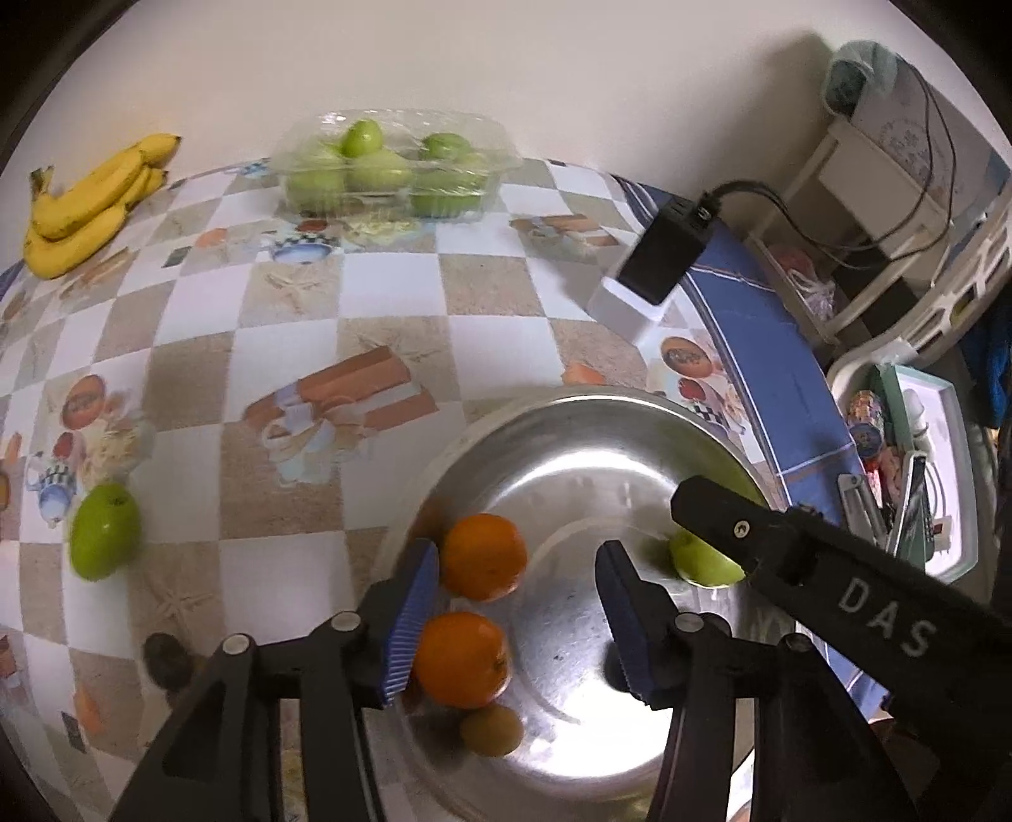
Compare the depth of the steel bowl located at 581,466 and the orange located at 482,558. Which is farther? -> The steel bowl.
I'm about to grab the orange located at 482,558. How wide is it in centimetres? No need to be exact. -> 3 cm.
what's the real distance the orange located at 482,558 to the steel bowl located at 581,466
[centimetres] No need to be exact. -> 8 cm.
